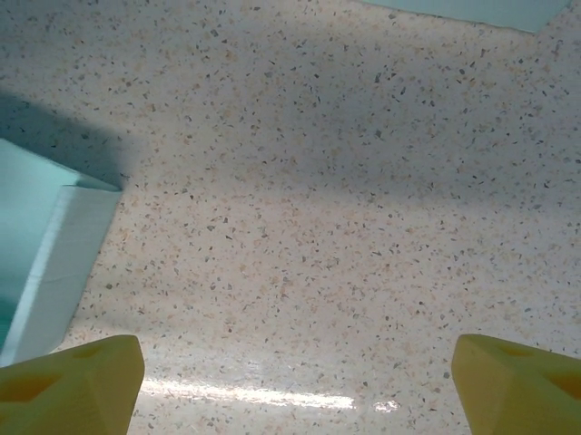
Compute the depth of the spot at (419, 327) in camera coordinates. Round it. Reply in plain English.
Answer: It's 20 centimeters away.
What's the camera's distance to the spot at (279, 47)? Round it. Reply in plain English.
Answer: Approximately 20 centimeters.
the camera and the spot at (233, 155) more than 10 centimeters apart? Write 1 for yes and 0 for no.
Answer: 1
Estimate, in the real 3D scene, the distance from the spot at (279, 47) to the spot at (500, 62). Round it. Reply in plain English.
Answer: Straight line: 13 centimeters.
